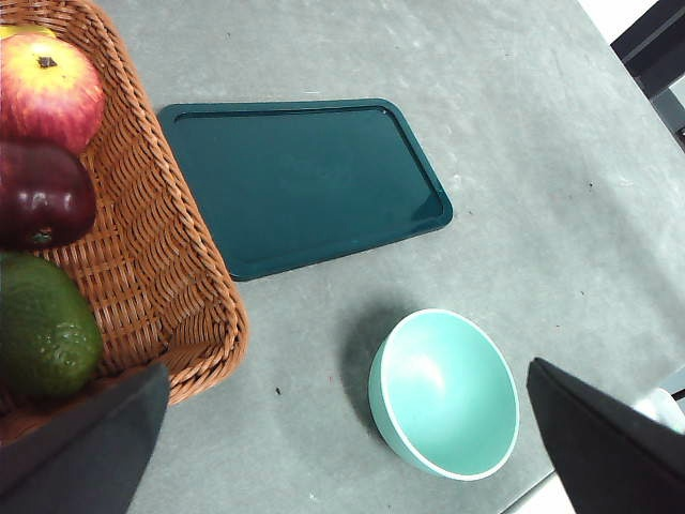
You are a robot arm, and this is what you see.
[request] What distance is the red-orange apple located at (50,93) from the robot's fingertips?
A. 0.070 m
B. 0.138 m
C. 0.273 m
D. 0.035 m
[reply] C.
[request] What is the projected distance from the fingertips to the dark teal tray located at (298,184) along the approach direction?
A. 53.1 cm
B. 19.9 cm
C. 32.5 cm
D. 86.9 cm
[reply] C.
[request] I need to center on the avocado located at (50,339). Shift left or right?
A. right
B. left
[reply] B.
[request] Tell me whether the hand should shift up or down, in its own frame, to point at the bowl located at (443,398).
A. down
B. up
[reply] A.
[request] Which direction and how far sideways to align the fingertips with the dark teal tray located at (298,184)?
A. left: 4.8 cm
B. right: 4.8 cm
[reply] A.
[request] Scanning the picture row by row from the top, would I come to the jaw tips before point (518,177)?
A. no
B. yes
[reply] A.
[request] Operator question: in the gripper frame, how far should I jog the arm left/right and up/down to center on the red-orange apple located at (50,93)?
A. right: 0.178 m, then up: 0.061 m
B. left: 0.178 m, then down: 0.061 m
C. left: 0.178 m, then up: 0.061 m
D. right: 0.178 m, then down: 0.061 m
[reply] C.
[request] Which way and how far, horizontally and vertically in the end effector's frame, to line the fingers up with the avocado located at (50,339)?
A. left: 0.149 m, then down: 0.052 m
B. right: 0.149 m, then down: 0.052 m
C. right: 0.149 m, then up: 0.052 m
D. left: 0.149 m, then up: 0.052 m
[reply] A.
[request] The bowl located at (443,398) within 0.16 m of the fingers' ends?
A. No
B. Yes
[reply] A.
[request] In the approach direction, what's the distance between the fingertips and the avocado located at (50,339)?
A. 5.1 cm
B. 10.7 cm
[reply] B.
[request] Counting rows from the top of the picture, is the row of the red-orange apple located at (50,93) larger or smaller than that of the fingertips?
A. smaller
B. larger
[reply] A.
